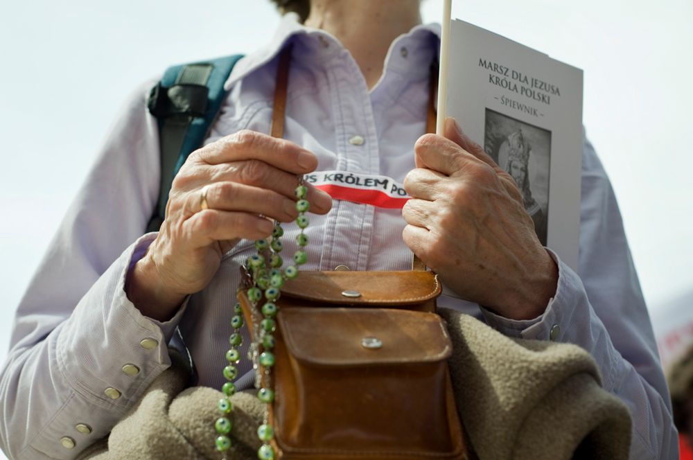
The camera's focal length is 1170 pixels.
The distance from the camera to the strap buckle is 39.5 inches.
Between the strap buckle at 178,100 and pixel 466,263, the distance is 11.9 inches.
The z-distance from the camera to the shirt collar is 41.3 inches.
